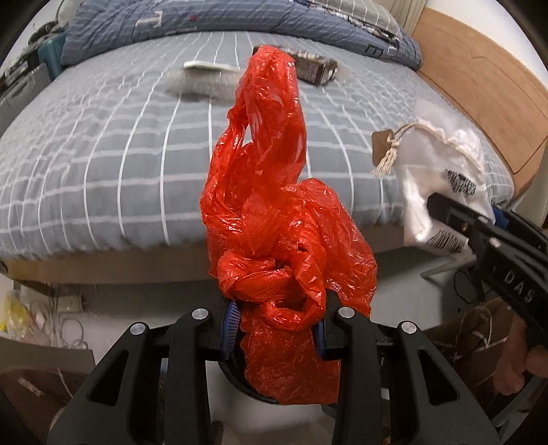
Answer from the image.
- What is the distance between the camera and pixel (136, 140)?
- 17.8 centimeters
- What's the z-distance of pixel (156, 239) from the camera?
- 17.4 centimeters
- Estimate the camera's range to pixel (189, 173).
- 17.6 centimeters
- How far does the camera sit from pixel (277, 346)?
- 9.0 centimeters
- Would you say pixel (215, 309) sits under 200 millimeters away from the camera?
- yes
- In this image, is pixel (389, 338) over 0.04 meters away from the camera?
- yes
